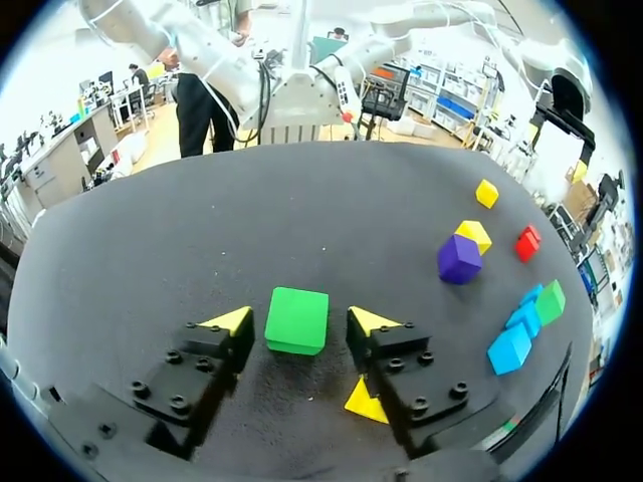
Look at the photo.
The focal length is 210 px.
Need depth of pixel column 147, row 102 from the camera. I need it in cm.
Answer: 297.0cm.
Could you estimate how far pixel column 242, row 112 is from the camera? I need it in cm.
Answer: 46.5cm.
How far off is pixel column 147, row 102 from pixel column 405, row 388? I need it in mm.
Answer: 5468mm.
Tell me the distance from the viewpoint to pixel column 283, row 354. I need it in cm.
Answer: 11.1cm.
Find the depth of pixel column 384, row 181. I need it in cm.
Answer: 24.5cm.
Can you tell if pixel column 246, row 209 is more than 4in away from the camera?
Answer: Yes.
